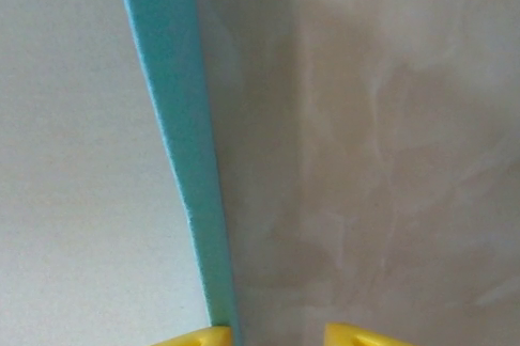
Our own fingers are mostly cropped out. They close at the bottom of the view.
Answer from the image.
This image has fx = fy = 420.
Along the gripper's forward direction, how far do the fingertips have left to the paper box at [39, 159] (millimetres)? 20 mm.
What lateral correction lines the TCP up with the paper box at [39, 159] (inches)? Left 2.1 in.
